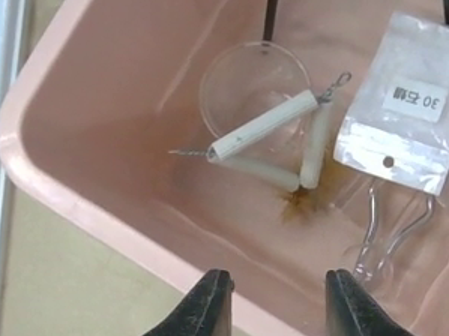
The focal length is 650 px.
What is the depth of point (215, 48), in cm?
37.6
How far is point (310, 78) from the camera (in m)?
0.396
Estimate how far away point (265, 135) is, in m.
0.320
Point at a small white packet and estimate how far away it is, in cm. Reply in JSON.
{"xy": [415, 95], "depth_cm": 33.5}
